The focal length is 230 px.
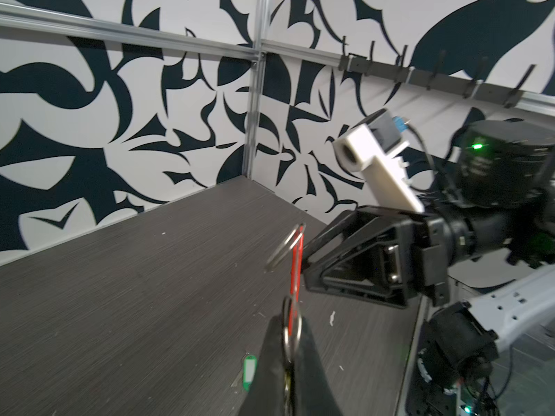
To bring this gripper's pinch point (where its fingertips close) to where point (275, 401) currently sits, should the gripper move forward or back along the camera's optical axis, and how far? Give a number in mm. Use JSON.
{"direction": "back", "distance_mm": 37}

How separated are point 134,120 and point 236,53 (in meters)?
0.35

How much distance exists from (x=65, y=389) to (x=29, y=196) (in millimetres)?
372

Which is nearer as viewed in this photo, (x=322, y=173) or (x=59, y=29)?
(x=59, y=29)

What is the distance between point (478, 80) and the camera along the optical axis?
465 mm

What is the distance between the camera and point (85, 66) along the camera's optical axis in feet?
1.58

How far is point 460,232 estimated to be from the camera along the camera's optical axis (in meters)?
0.20

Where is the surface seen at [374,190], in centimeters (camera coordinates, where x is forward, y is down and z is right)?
(21.3, -1.6, 9.1)

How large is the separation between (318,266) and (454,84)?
1.831 ft

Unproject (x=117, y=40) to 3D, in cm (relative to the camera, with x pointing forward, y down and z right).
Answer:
(47.6, -32.1, -32.6)

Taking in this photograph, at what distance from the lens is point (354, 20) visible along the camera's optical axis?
59.2 cm

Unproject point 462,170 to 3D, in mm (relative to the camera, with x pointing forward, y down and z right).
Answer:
(198, -31, 164)

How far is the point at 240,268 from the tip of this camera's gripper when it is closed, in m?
0.49

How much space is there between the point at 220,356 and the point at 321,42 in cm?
76.8

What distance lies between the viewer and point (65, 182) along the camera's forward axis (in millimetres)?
539

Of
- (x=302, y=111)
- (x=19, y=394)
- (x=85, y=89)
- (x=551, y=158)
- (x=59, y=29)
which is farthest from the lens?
(x=302, y=111)

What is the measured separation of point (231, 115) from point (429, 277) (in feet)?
2.64

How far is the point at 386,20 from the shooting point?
0.55m

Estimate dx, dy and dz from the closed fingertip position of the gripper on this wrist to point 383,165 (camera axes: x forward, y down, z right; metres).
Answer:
(0.090, -0.080, 0.084)

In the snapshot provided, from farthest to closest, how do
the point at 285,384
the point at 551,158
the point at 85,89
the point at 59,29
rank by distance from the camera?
the point at 85,89 → the point at 59,29 → the point at 551,158 → the point at 285,384

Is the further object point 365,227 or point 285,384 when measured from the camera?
point 365,227

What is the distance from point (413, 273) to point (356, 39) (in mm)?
643

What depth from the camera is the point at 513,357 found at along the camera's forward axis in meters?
0.48

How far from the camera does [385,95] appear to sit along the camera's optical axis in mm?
602

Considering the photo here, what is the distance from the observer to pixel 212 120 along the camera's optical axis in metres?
0.78

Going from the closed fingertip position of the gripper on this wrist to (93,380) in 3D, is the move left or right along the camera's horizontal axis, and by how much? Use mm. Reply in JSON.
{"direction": "left", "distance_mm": 272}
